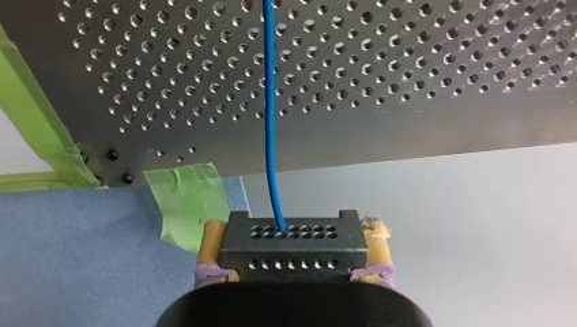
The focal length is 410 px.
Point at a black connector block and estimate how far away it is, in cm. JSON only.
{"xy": [289, 250], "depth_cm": 10.9}
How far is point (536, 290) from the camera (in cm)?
57.6
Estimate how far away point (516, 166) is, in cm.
39.7
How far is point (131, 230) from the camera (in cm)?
46.6
